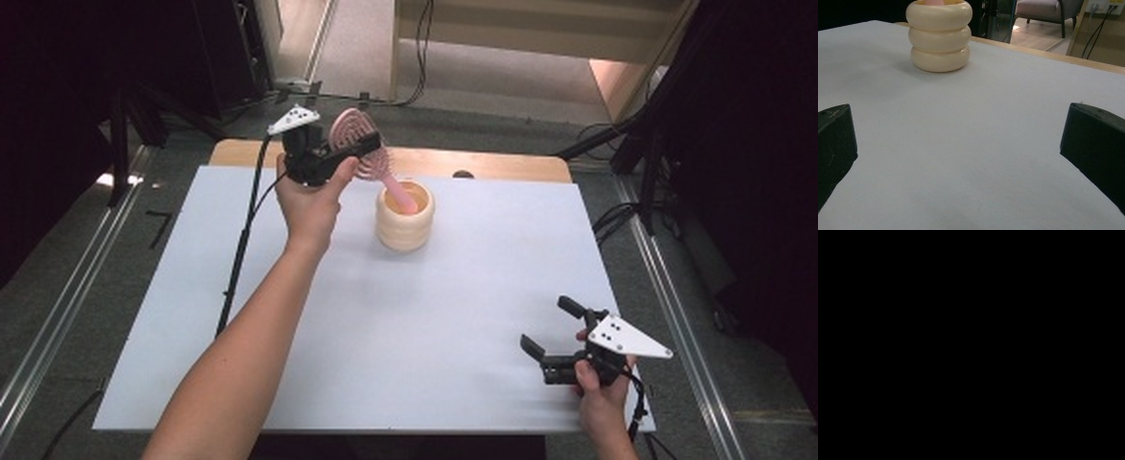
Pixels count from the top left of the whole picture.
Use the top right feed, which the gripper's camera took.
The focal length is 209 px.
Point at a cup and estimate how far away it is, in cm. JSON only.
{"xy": [939, 36], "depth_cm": 30.5}
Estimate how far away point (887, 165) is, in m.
0.184
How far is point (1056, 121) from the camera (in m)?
0.232
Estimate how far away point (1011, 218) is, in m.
0.143
